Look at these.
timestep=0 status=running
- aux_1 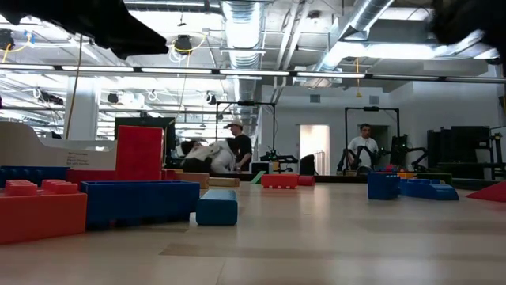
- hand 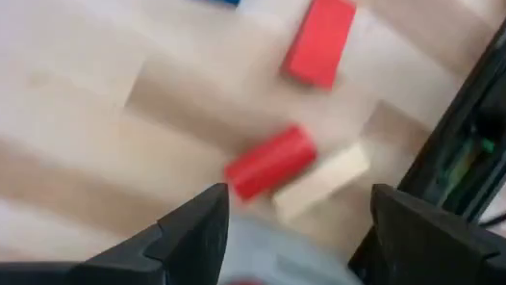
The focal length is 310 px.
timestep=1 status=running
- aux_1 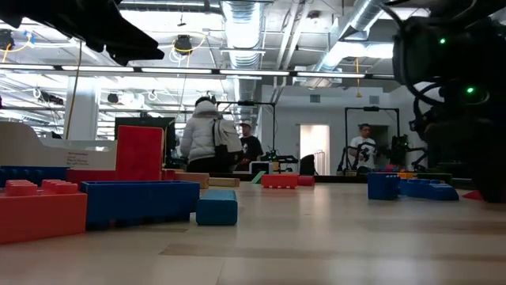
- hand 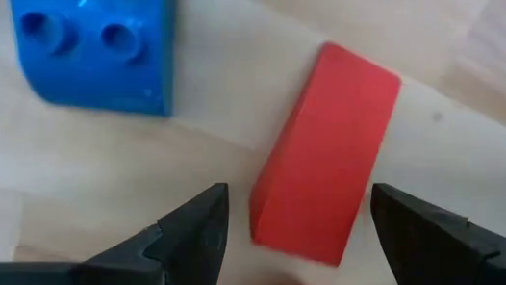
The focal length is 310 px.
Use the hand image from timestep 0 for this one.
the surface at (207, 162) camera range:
22.7 centimeters
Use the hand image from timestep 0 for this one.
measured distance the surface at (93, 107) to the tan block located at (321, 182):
16.3 centimeters
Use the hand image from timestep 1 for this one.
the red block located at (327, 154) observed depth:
9.4 centimeters
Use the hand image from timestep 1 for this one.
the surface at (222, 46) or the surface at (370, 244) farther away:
the surface at (370, 244)
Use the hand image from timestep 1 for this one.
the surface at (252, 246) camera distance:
12.7 centimeters
